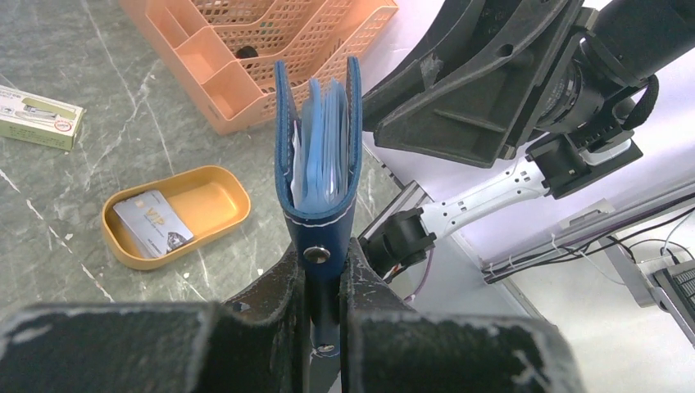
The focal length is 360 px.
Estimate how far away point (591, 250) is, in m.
0.725
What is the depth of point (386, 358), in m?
0.031
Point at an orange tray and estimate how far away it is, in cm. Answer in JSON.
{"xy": [206, 196], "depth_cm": 54.9}
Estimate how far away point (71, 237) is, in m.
0.423
